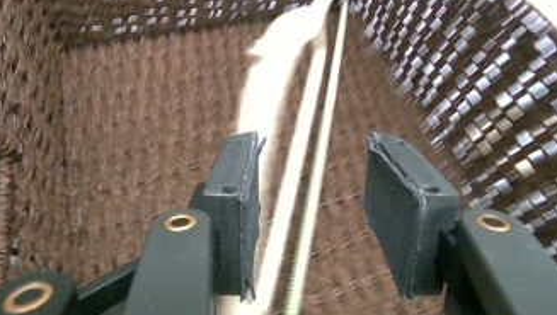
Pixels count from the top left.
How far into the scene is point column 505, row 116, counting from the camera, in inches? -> approx. 8.4 in
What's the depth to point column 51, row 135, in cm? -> approx. 22.4 cm
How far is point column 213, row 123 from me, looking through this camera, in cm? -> approx. 26.7 cm
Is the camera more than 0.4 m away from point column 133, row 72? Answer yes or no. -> no
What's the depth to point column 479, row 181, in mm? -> approx. 245 mm
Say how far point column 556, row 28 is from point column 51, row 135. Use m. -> approx. 0.279 m
